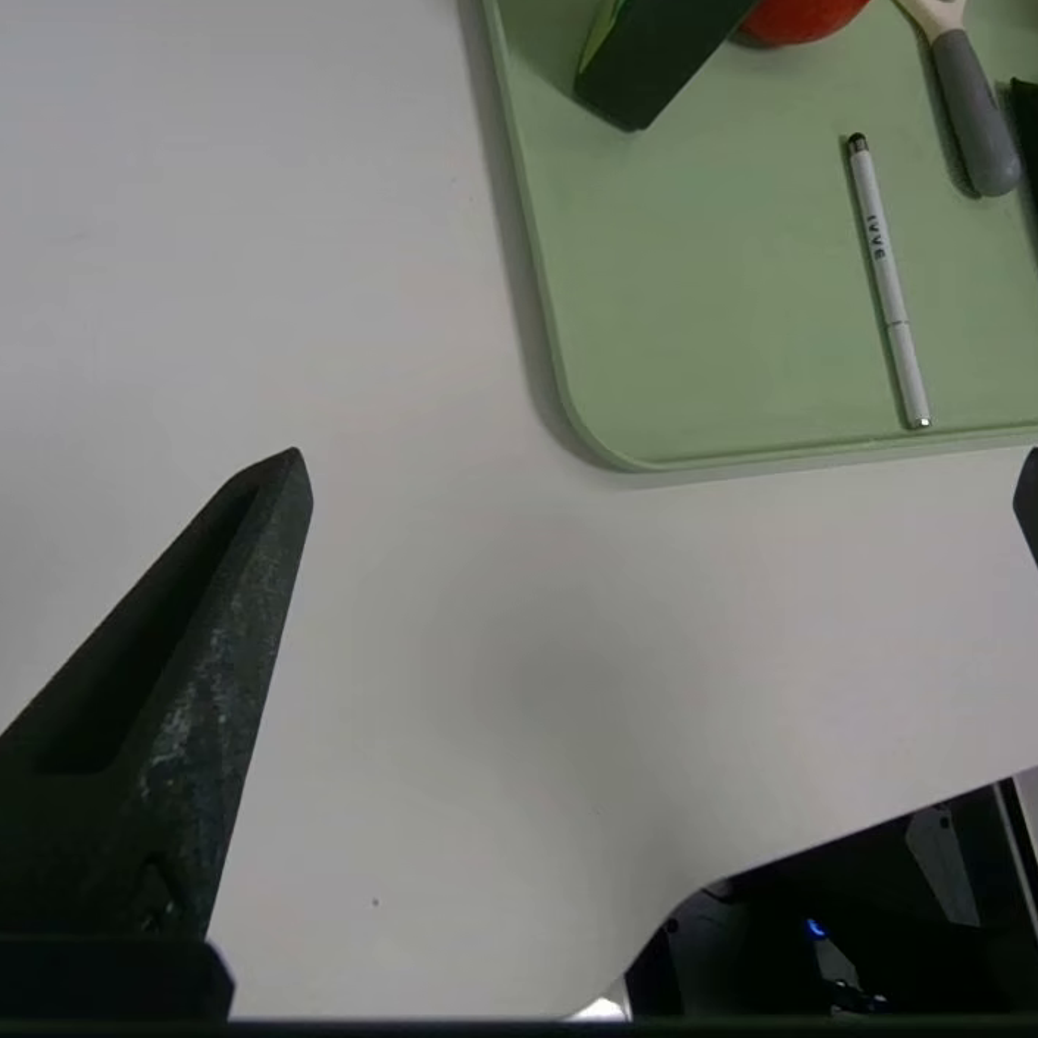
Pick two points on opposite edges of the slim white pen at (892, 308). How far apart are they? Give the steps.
Actual span ~ 13.6 cm
Opposite edges: (853, 134), (920, 427)
Span in pixels = sqrt((920 - 853)**2 + (427 - 134)**2) = 301 px
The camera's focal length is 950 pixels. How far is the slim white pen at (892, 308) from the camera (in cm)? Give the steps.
Depth = focal length * actual span / span in pixels = 950 * 13.6 / 301 = 42.9 cm
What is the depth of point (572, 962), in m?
0.30
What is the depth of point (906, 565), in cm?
39.4
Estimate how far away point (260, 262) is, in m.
0.30
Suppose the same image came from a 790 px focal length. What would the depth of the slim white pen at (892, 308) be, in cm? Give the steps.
Depth = focal length * actual span / span in pixels = 790 * 13.6 / 301 = 35.7 cm
